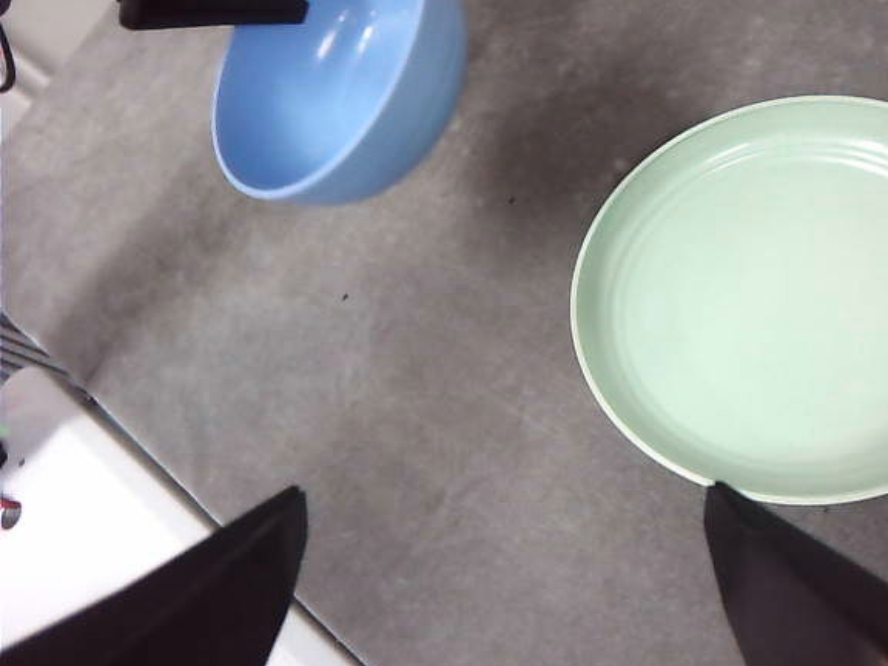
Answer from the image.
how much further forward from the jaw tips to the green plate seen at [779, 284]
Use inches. 8.6 in
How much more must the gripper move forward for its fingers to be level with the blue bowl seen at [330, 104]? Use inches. 10.0 in
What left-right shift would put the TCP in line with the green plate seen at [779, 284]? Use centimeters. Right 13.1 cm
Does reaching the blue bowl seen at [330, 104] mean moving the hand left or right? Left
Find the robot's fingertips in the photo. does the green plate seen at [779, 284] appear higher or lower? Higher
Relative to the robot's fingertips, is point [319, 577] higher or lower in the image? Lower
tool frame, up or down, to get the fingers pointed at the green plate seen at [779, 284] Down
